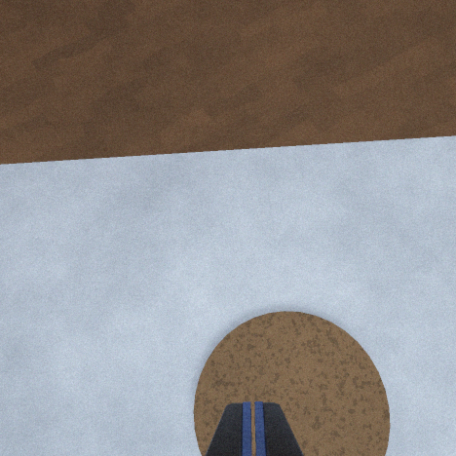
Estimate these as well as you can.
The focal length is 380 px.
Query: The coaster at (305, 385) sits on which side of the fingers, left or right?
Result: right
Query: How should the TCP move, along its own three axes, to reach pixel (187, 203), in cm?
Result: left: 3.9 centimeters / up: 3.5 centimeters / forward: 14.7 centimeters
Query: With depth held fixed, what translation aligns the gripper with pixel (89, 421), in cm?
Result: left: 8.7 centimeters / down: 7.3 centimeters
